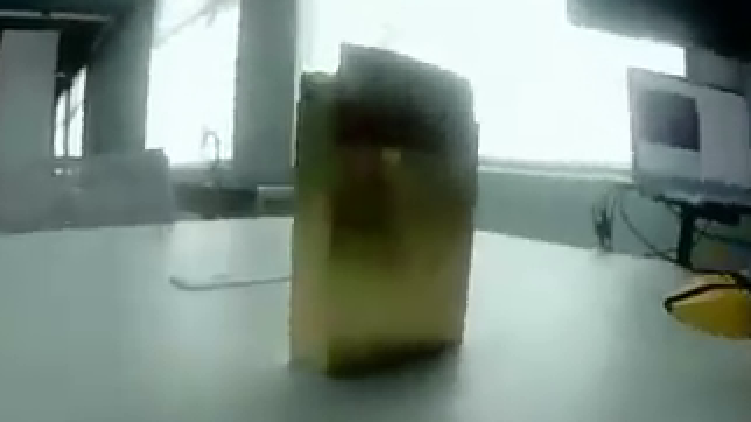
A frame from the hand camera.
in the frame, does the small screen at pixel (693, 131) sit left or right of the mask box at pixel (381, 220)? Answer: right
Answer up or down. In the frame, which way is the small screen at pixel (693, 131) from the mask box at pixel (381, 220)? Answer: up
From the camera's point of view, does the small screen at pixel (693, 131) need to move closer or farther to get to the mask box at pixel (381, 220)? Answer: closer
